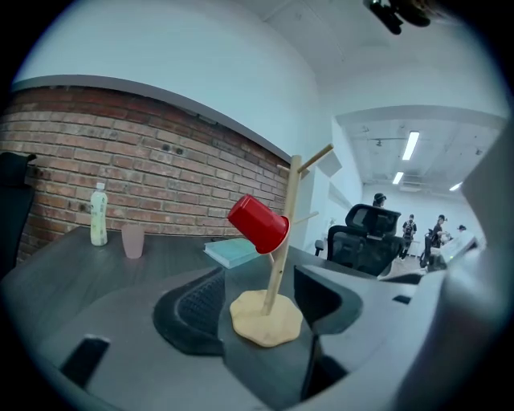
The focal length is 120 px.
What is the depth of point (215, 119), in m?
0.571
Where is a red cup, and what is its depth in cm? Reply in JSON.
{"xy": [259, 222], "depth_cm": 16.3}
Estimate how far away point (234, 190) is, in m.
0.786
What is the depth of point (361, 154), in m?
2.852
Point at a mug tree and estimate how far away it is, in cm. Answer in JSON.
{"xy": [281, 242], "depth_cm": 16.8}
